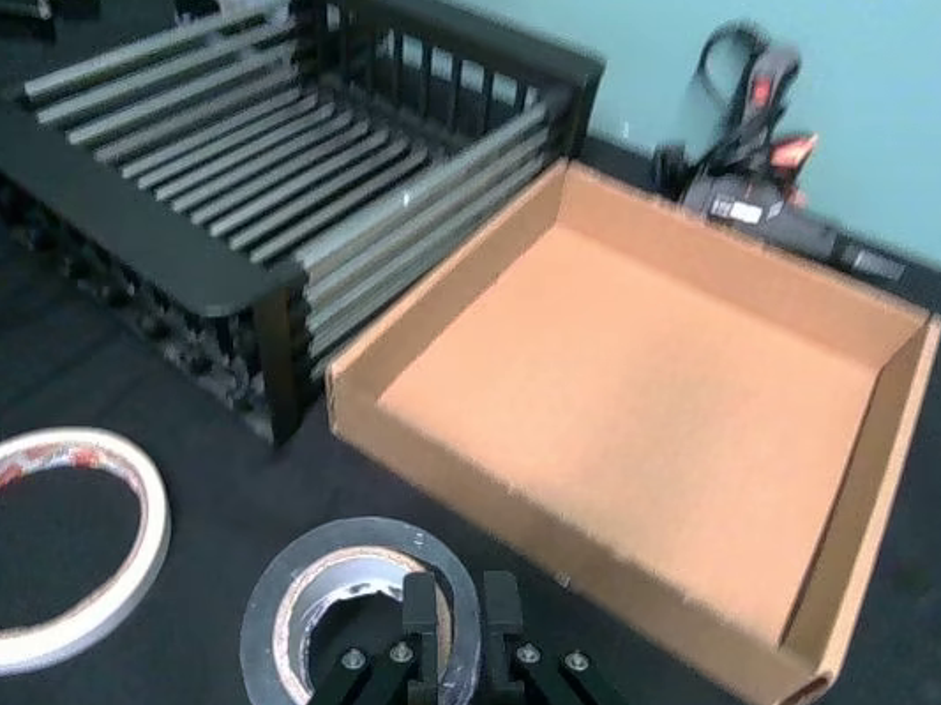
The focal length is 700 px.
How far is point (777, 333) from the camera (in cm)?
36.1
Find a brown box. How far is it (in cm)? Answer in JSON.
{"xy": [671, 407], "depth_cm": 32.3}
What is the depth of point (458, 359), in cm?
33.5
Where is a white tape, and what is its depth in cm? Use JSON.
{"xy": [20, 649], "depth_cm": 22.4}
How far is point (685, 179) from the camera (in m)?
0.41
